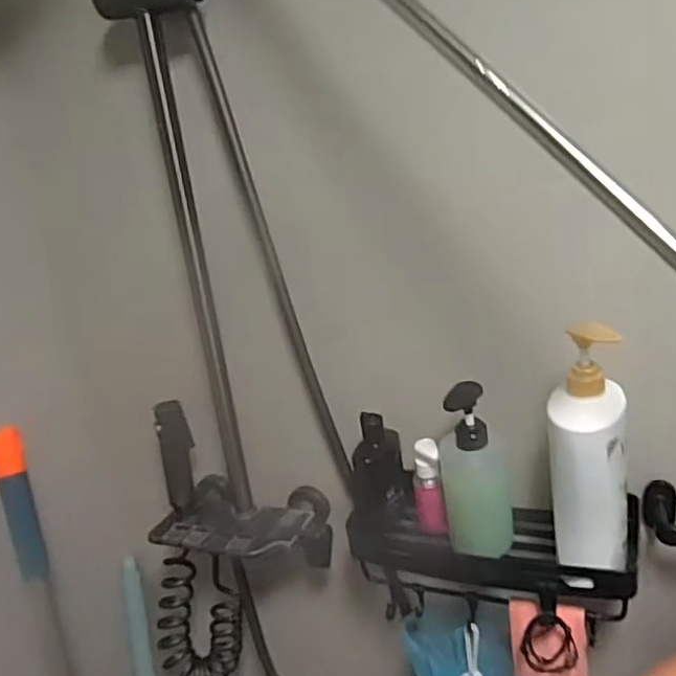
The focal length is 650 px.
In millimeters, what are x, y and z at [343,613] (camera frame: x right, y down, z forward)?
(16, 394, 961)

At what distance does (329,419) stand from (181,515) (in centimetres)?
24.7

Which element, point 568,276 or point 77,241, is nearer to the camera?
point 568,276

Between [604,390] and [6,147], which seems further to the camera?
[6,147]

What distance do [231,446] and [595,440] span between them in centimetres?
48.1

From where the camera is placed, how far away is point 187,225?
772mm

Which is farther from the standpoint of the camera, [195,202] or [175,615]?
[175,615]

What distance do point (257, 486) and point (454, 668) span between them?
0.332 m

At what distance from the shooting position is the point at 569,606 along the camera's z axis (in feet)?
2.187

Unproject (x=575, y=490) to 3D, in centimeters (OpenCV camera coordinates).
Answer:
(23.0, 14.7, 60.5)

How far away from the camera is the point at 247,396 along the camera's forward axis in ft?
2.821

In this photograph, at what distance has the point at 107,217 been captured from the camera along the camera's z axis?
913mm

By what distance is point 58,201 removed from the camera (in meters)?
0.932

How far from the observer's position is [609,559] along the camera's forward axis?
0.622 metres

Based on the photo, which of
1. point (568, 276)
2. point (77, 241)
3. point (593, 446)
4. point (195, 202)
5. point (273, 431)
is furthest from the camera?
point (77, 241)

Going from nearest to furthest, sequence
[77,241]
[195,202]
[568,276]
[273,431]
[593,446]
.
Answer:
1. [593,446]
2. [568,276]
3. [195,202]
4. [273,431]
5. [77,241]

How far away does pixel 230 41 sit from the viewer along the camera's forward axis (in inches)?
28.00

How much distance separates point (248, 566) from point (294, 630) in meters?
0.121

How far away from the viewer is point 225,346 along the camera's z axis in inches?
32.63

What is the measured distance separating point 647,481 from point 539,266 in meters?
0.273

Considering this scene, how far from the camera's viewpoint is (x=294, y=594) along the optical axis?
962mm

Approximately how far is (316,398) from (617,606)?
0.414 meters

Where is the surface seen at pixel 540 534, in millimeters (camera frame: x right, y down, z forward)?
(227, 218, 706)
